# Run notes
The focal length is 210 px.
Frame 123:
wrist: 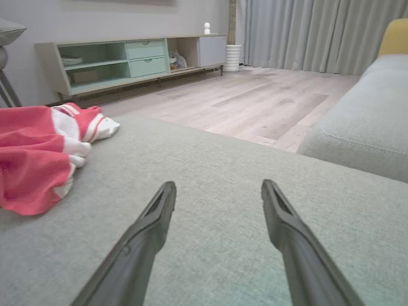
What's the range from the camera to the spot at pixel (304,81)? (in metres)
2.55
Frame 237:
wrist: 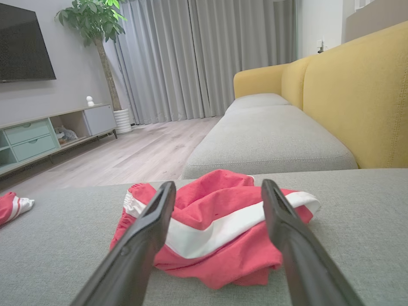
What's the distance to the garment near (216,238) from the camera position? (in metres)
0.21
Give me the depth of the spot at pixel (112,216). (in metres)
0.37
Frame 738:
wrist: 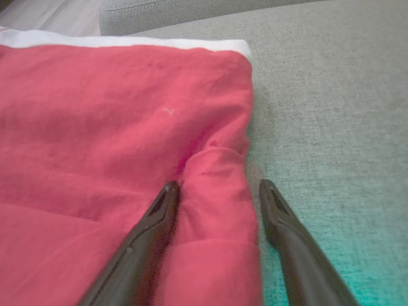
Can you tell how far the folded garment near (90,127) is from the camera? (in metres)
0.10
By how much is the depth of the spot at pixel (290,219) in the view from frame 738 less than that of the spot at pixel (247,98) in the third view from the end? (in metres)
1.90
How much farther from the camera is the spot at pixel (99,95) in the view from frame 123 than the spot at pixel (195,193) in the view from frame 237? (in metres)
1.96
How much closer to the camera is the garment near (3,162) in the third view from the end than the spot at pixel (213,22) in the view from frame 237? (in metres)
3.27
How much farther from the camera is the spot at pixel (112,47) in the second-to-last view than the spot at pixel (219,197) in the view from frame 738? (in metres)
3.82
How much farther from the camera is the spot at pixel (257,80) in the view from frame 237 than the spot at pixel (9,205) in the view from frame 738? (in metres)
2.74
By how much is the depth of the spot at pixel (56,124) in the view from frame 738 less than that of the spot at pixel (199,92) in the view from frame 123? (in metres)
2.13
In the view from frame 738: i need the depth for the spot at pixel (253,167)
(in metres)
0.11
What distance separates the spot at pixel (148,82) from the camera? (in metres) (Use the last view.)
0.11
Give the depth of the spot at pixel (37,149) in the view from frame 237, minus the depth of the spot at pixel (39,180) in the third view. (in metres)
1.98
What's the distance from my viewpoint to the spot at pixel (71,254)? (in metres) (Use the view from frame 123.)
0.16
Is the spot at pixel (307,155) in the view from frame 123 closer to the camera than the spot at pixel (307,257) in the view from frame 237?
no
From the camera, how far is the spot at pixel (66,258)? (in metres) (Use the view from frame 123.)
0.16
